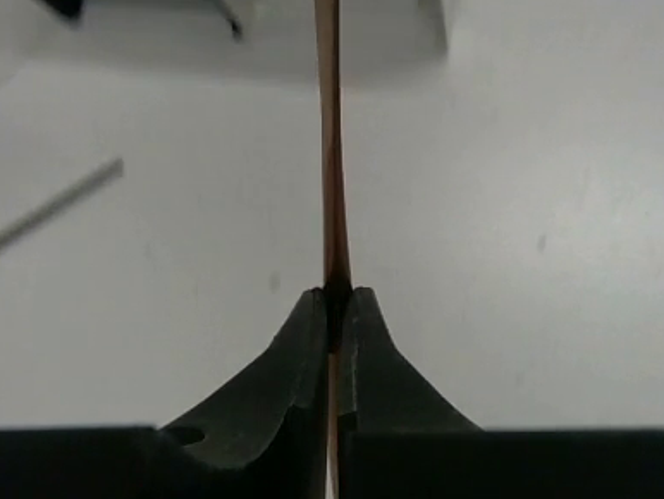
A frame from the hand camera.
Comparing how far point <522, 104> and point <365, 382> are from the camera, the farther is point <522, 104>.
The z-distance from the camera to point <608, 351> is 29.8 cm.
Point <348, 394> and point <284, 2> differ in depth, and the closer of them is point <348, 394>.
